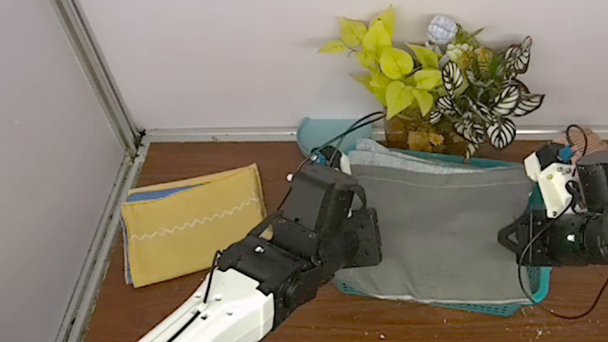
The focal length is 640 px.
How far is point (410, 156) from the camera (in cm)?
92.5
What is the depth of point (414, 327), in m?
0.97
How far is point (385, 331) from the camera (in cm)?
96.2
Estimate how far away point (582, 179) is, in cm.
65.9
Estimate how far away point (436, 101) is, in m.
0.93
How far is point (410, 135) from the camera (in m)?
1.09
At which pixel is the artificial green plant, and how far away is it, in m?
(453, 91), 0.942 m
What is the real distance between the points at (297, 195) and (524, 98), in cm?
48.0
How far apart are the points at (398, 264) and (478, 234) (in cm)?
11.2
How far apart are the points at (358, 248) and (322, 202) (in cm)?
14.6
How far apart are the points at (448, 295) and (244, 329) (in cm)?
33.4
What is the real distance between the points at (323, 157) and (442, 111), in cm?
26.6
